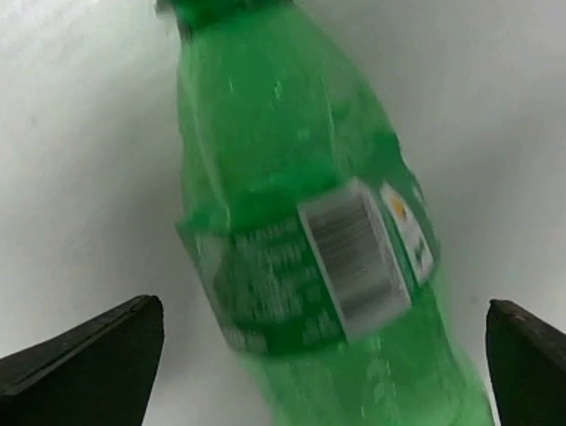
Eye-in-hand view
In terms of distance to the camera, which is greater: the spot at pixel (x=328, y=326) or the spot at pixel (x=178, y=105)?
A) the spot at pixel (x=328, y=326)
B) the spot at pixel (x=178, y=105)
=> B)
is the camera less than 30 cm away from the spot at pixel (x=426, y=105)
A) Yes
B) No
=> A)
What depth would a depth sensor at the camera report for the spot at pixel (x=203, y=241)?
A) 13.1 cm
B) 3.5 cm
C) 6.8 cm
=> A)
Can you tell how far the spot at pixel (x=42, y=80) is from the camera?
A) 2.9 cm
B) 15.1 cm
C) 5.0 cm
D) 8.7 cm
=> B)
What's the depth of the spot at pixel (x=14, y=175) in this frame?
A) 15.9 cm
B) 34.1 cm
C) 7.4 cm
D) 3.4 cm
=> A)
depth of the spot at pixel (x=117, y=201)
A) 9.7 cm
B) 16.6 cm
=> B)
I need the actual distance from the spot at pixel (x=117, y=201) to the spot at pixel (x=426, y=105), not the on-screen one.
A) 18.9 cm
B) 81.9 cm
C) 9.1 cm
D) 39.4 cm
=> C)
